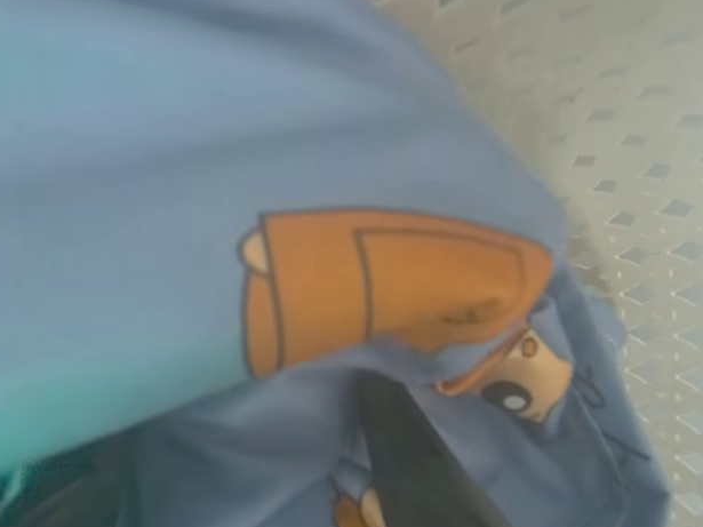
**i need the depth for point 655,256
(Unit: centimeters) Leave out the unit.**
16.4

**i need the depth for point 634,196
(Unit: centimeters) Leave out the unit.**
15.2

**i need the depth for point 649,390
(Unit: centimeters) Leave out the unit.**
18.9

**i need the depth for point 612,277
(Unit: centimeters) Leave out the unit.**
17.4

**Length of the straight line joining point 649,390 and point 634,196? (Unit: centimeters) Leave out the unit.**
7.1

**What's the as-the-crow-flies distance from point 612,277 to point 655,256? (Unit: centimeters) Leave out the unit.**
1.3

